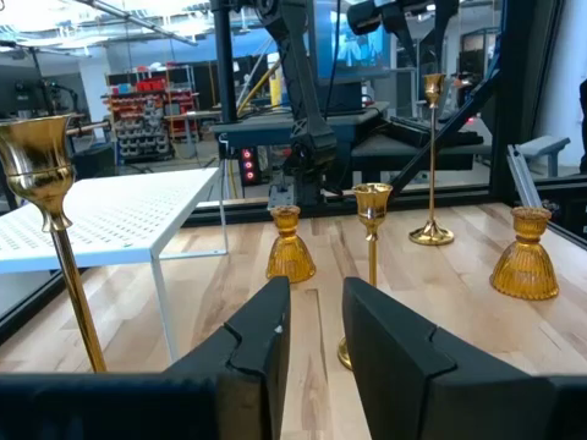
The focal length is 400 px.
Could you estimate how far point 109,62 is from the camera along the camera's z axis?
3.481 meters

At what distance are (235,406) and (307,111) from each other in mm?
646

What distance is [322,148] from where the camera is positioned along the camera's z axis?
26.85 inches

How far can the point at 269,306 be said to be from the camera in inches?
3.33

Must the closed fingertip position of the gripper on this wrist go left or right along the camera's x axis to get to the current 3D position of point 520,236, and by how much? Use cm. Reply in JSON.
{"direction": "right", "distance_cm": 23.9}

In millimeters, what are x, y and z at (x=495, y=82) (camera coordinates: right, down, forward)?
(343, -234, 680)

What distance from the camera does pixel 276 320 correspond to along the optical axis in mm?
77

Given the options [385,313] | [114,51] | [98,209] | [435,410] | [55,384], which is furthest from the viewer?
[114,51]

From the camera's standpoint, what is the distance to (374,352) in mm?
80

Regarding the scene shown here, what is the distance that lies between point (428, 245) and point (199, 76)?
11.248 feet

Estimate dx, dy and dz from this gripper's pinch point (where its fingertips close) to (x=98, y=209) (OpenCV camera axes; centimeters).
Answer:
(-23.6, -3.2, 34.8)

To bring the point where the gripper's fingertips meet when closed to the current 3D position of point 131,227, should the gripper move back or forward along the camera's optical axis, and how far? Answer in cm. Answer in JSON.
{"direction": "forward", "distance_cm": 27.3}

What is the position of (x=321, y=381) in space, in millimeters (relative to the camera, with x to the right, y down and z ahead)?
(23, 135, 329)

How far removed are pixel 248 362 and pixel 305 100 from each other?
0.630 m

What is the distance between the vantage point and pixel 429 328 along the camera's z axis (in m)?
0.075

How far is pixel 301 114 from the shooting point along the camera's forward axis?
0.661m

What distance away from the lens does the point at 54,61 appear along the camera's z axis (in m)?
3.422

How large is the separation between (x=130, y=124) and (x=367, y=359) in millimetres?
3793

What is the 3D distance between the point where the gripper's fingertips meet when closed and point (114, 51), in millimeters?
4011

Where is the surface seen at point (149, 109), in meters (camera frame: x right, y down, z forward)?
(-1.282, -0.987, 3.487)

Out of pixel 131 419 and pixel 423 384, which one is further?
pixel 423 384

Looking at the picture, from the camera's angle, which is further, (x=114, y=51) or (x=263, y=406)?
(x=114, y=51)

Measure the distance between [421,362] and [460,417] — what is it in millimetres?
12

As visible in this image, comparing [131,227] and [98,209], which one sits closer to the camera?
[131,227]

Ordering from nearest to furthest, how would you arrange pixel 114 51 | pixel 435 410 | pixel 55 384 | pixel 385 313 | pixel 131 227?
pixel 55 384 → pixel 435 410 → pixel 385 313 → pixel 131 227 → pixel 114 51

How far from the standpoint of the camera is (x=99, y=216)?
42.9 centimetres
